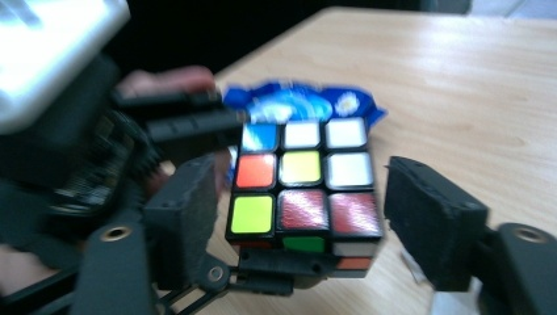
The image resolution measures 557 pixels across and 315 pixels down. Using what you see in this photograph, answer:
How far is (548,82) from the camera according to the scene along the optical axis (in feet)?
0.95

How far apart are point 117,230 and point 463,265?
0.08m

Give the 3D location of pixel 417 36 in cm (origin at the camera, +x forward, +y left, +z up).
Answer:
(42.5, -20.9, 18.2)

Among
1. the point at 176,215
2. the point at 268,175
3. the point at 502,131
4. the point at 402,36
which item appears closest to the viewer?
the point at 176,215

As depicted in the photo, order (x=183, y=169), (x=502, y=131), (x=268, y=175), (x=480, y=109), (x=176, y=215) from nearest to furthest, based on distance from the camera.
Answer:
(x=176, y=215), (x=183, y=169), (x=268, y=175), (x=502, y=131), (x=480, y=109)

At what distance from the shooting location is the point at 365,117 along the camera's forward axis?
264 mm

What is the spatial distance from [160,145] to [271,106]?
0.641 ft

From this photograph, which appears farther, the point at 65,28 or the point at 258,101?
the point at 258,101

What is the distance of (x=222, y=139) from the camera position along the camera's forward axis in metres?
0.15

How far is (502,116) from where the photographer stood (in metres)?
0.27

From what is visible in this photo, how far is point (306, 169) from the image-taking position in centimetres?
11.9

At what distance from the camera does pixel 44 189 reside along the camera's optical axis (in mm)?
102

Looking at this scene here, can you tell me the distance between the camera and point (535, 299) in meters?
0.05

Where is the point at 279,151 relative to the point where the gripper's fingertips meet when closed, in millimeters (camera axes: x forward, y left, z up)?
(16, 8, 9)

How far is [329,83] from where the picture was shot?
392 millimetres

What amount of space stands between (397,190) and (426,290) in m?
0.13

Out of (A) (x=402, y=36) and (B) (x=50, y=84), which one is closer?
(B) (x=50, y=84)

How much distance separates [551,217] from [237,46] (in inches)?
42.40

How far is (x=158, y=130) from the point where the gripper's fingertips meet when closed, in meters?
0.07

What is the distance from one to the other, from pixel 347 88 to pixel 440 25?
265mm

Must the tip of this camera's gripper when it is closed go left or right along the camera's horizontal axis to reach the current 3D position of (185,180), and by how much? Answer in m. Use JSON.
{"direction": "left", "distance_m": 0.034}

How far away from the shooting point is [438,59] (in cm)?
36.7

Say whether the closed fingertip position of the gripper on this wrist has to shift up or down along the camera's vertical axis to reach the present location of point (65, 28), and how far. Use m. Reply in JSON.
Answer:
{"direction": "up", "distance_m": 0.043}

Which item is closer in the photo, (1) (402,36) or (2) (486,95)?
(2) (486,95)

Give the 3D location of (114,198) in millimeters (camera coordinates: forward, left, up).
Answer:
(109, 62, -16)

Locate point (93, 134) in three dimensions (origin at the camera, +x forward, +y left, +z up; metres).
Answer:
(0.103, 0.066, 0.008)

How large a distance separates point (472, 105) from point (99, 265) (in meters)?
0.34
